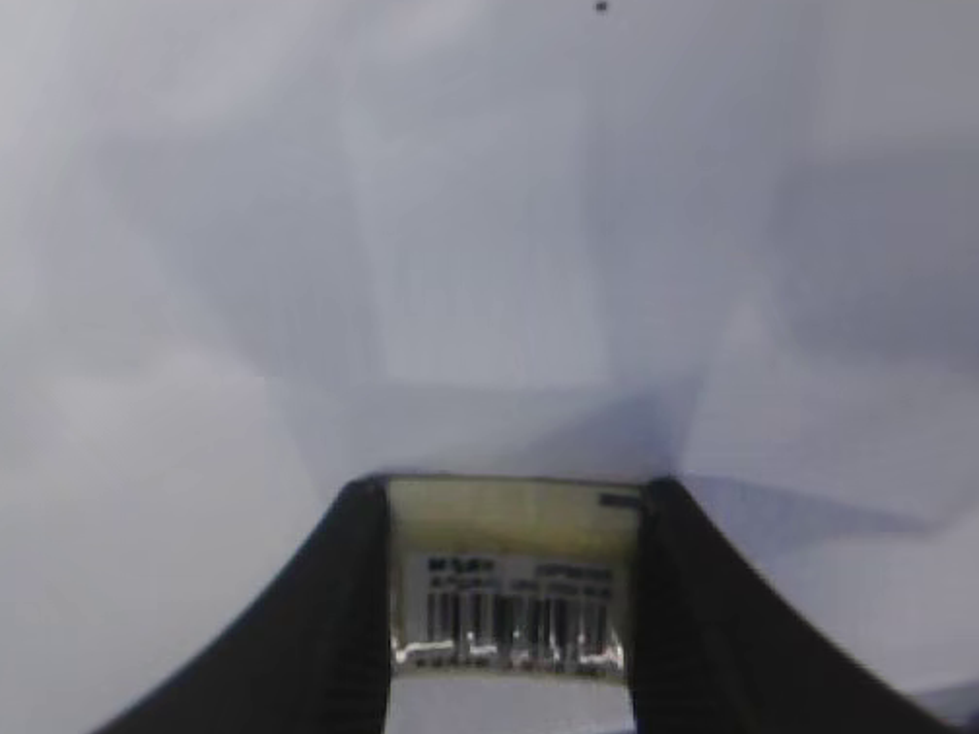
Shift the hand to face the eraser at (509, 610): how much over and up or down?
Answer: right 0 millimeters, down 5 millimeters
